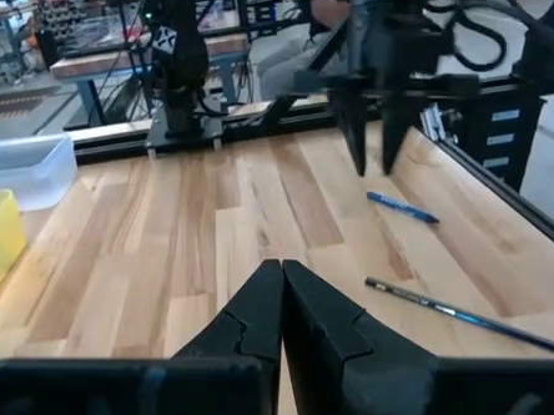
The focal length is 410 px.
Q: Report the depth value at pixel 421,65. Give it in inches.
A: 13.9 in.
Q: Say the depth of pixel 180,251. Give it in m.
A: 0.428 m.
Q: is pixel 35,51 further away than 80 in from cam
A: Yes.
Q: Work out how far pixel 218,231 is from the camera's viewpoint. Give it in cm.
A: 45.4 cm.
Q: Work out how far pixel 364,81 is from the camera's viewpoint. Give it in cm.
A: 36.4 cm.
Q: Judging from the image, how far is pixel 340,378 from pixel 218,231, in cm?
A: 40.1 cm.
